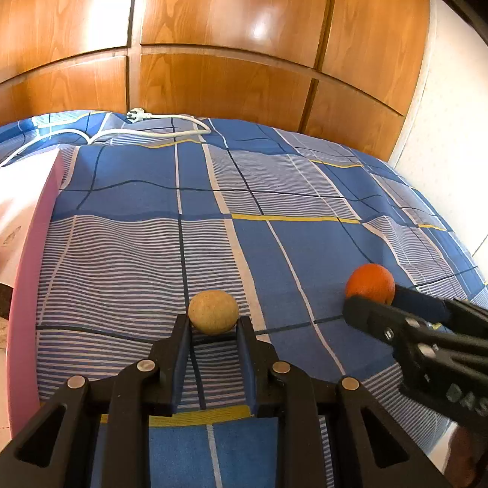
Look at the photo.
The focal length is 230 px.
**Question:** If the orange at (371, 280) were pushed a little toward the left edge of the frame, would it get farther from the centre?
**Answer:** no

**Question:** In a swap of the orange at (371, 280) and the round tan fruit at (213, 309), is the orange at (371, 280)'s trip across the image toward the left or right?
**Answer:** left

